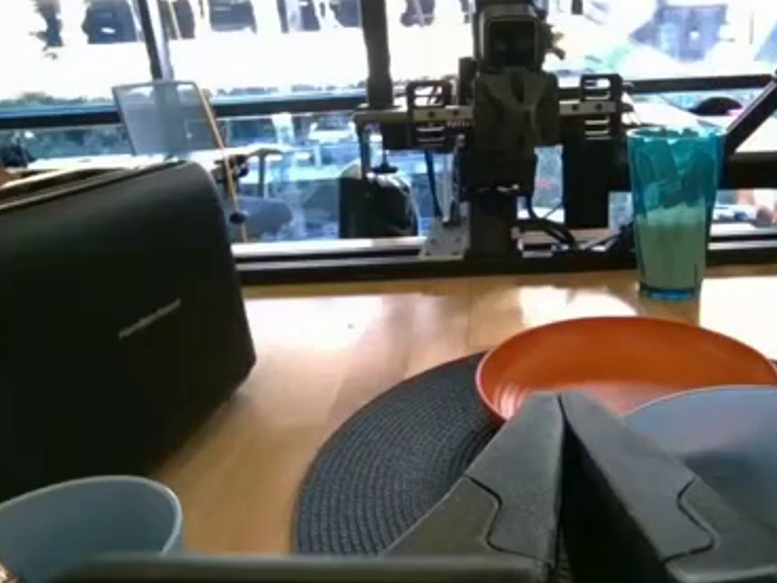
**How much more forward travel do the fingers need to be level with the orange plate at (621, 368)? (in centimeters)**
37.1cm more.

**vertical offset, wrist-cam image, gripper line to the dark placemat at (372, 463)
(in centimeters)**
Roughly 17.9cm down.

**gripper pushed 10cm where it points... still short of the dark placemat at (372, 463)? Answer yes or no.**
Yes

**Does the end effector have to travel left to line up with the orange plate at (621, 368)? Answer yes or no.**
No

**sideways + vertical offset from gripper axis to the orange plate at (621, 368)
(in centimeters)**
The gripper should go 8.8cm right and 17.2cm down.

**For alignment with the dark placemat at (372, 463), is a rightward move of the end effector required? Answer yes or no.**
No

